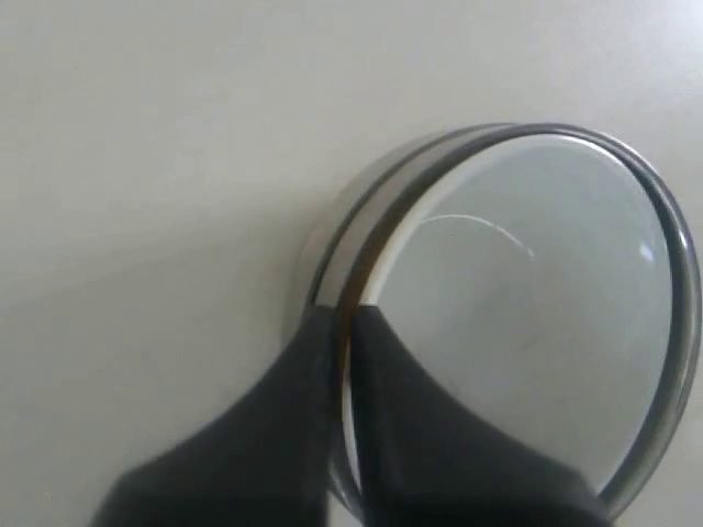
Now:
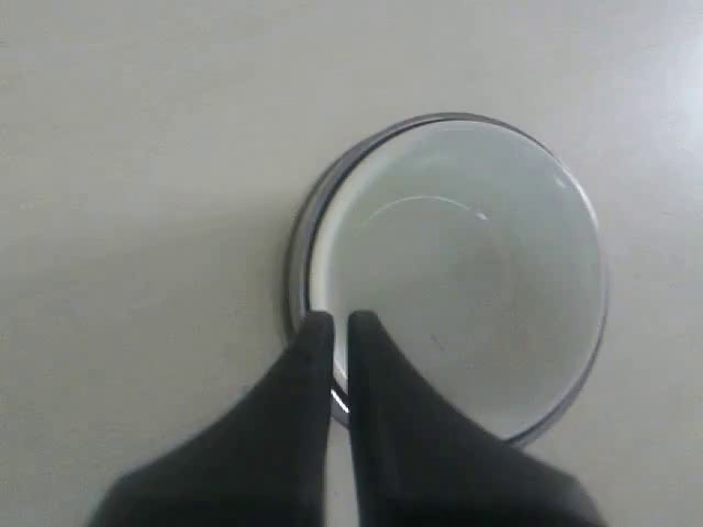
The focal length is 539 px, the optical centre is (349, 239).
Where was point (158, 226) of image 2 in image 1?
[112, 242]
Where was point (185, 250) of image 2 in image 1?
[151, 272]
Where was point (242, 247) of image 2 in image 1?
[227, 263]
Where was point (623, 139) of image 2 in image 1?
[691, 103]
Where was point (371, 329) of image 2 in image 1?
on the gripper
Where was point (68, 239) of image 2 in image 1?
out of view
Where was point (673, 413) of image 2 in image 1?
[700, 413]
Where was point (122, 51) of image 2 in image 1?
out of view
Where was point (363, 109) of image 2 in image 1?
[386, 67]
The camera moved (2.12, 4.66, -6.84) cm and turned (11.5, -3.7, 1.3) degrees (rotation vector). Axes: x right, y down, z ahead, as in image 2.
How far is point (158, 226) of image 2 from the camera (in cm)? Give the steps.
In image 1: (112, 242)
Lens distortion: small
With the camera's turn undone = (112, 242) rotated by (-11.5, 3.7, -1.3) degrees = (149, 355)
Parallax in y = 355 - 226 = 129 px
Pixels from centre = 355 - 239 = 116 px
Depth = (focal length * move down - pixels from centre * move ahead) / parallax = (539 * 4.66 - 116 * (-6.84)) / 129 = (2511.74 - (-793.44)) / 129 = 3305.18 / 129 = 25.6 cm
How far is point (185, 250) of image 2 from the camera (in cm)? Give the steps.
In image 1: (151, 272)
Lens distortion: small
With the camera's turn undone = (151, 272) rotated by (-11.5, 3.7, -1.3) degrees = (186, 386)
Parallax in y = 386 - 250 = 136 px
Pixels from centre = 386 - 239 = 147 px
Depth = (focal length * move down - pixels from centre * move ahead) / parallax = (539 * 4.66 - 147 * (-6.84)) / 136 = (2511.74 - (-1005.48)) / 136 = 3517.22 / 136 = 25.9 cm
